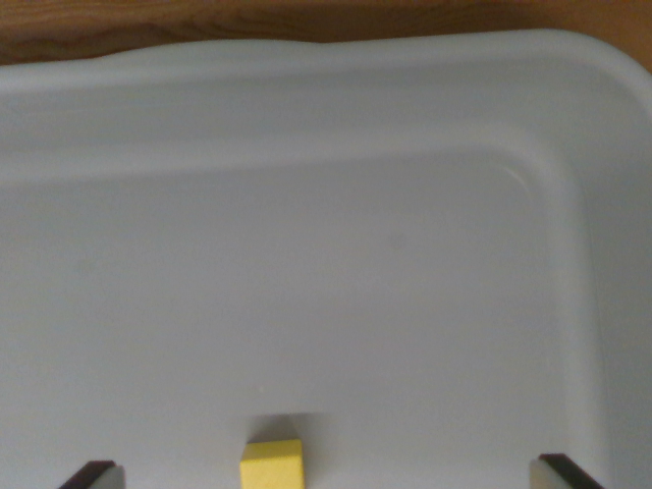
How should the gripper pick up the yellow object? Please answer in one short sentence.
Centre the open fingers around it, then close them gently on two opposite sides before lifting.
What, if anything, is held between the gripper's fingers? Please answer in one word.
Nothing
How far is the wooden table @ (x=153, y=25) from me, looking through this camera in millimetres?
498
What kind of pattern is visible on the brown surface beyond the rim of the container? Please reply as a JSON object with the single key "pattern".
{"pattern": "wood grain"}
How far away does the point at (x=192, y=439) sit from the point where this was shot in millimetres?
489
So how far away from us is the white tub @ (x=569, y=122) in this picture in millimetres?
454
